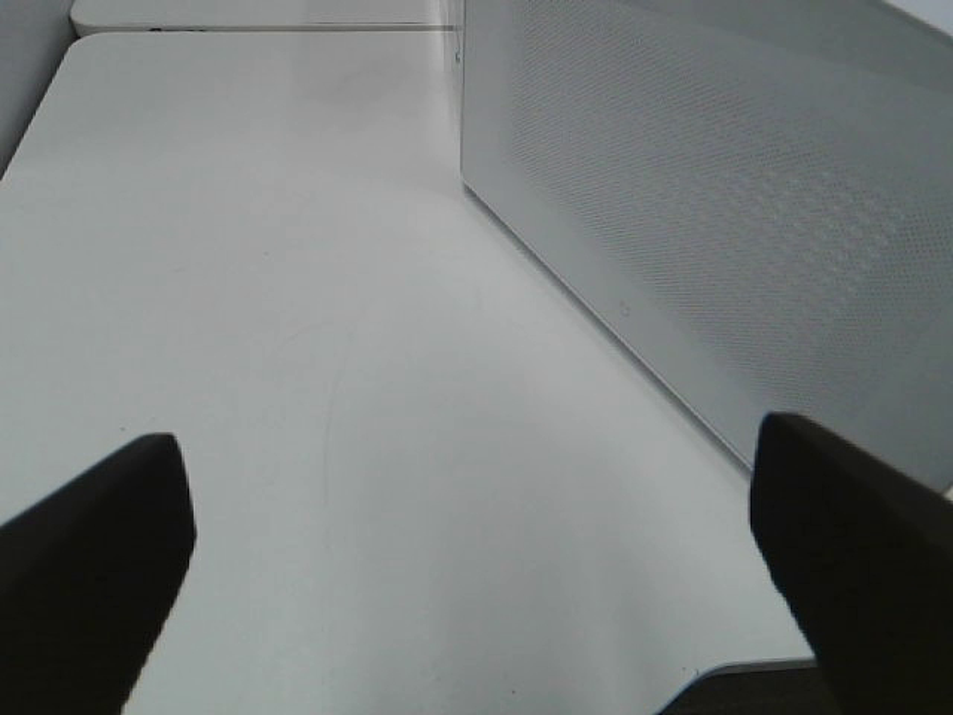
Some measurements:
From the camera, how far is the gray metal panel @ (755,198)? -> 323 millimetres.
